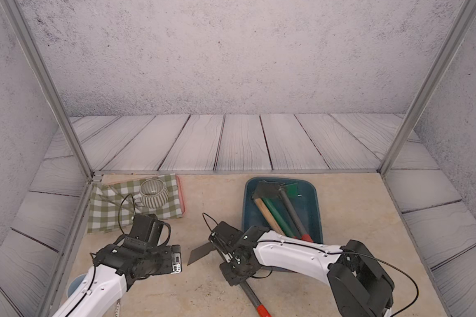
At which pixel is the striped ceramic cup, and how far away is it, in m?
(154, 194), 1.062 m
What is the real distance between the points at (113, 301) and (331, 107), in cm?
90.8
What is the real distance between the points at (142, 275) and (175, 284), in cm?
34.6
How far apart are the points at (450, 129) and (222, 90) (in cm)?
69.2
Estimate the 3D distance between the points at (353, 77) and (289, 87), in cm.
19.9
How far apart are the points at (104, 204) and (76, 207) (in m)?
0.15
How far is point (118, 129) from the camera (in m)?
1.12
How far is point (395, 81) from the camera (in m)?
0.98
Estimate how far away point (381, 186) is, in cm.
119.3
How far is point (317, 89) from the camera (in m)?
1.01
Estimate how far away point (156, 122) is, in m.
1.10
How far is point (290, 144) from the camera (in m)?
1.18
